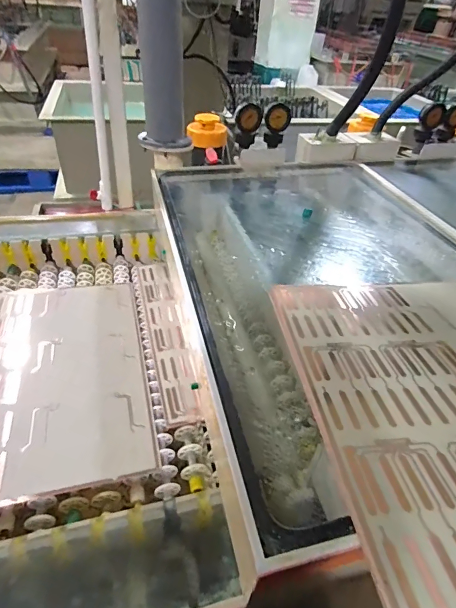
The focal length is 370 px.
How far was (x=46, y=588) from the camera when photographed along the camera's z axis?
419mm

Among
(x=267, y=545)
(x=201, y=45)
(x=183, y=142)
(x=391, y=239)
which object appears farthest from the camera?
(x=201, y=45)

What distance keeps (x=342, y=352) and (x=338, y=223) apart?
45.2 cm

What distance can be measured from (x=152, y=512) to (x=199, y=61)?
201.0 cm

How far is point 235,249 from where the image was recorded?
3.126 ft

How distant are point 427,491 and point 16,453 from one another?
0.552 m

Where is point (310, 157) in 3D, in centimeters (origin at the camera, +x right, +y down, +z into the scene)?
(25.3, -45.0, 112.2)

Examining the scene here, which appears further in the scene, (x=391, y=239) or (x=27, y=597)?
(x=391, y=239)

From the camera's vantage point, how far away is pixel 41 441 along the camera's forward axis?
1.897 ft

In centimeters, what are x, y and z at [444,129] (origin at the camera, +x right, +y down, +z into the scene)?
(71.0, -57.1, 119.7)

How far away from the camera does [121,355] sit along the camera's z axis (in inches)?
28.85

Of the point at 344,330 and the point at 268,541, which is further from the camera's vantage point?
the point at 344,330

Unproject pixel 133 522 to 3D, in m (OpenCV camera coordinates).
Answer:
(-0.119, 0.275, 0.460)

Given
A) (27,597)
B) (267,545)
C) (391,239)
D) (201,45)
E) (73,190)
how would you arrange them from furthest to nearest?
(73,190), (201,45), (391,239), (27,597), (267,545)

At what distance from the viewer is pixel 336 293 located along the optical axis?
629mm

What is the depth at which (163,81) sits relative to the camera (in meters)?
1.011

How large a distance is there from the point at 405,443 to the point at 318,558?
136 millimetres

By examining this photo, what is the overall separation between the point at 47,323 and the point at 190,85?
5.360ft

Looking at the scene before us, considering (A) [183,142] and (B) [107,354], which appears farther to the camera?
(A) [183,142]

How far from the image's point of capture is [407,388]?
42.6cm

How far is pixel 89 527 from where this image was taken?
0.453 m

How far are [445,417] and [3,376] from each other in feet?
2.238

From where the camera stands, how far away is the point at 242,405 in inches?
23.81
